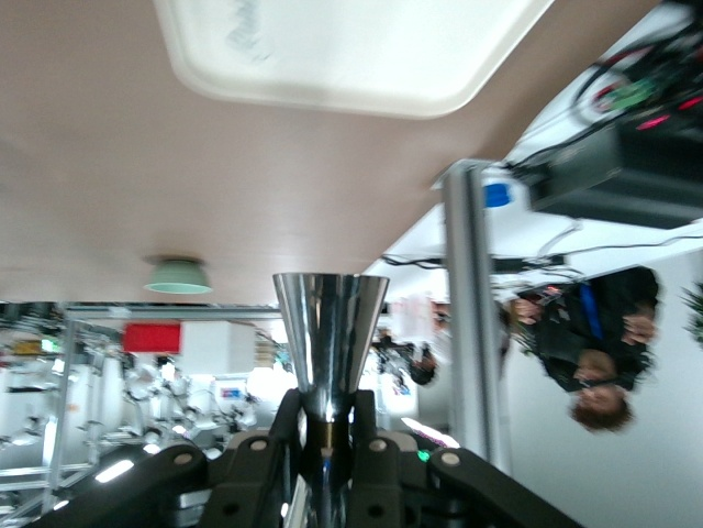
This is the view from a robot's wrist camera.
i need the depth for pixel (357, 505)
8.7 cm
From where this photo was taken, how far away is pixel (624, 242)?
84.8 cm
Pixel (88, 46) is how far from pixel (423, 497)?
34.3 cm
